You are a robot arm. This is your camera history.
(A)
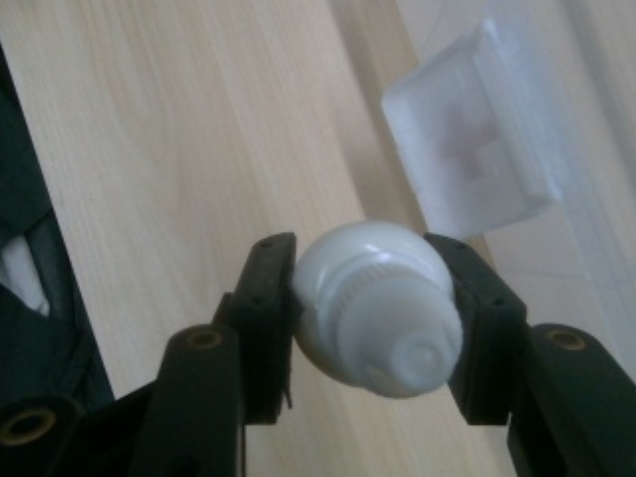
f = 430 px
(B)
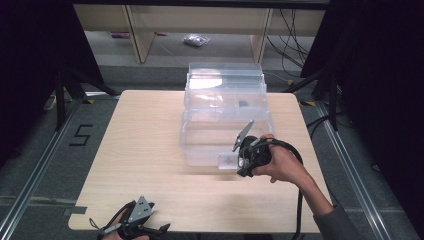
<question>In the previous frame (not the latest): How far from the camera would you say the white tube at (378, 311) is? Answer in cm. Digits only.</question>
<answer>6.8</answer>
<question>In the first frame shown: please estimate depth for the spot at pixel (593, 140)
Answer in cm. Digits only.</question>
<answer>23.4</answer>
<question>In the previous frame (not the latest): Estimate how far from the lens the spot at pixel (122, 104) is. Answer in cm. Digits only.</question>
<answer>23.3</answer>
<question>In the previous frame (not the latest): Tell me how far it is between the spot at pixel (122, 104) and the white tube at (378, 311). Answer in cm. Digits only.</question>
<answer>21.8</answer>
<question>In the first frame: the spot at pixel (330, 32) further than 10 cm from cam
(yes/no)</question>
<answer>yes</answer>
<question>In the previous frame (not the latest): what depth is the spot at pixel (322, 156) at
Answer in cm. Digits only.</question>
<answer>23.3</answer>
